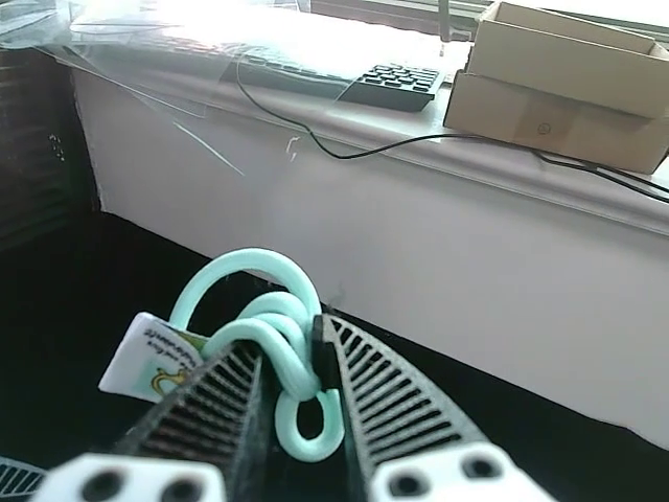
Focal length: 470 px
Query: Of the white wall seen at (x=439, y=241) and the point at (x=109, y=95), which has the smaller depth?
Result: the white wall seen at (x=439, y=241)
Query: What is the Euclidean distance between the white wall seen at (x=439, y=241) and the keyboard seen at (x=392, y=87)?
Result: 15.9 cm
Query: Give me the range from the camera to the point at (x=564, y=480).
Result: 44.9 cm
